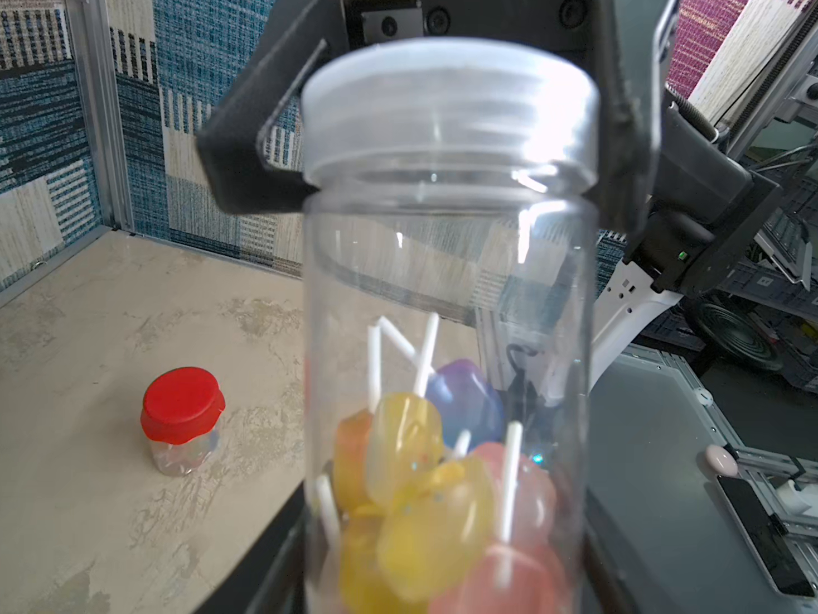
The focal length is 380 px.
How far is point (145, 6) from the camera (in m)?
0.537
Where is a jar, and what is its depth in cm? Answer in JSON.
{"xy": [184, 403], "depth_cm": 37.9}
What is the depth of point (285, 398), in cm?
52.6
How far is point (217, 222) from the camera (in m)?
0.712
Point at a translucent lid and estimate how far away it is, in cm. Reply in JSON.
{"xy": [478, 85], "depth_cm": 5.4}
